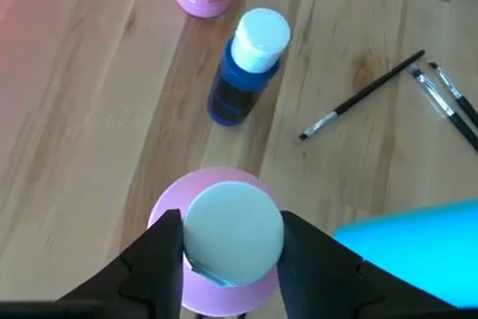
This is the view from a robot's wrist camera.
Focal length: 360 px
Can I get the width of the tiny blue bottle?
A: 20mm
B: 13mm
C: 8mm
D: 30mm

D

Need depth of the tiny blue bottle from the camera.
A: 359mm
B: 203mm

B

